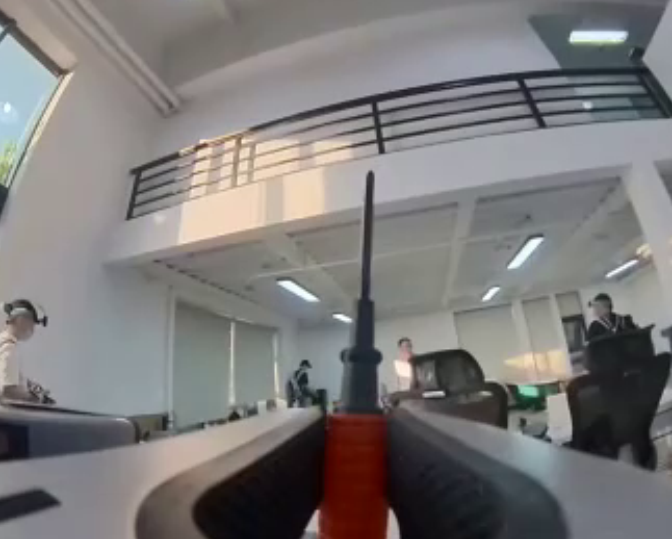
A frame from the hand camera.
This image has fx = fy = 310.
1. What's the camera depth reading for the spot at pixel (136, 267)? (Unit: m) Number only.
3.7
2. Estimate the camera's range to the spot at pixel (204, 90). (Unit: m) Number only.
4.0
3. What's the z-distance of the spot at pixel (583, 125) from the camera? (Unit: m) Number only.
2.1
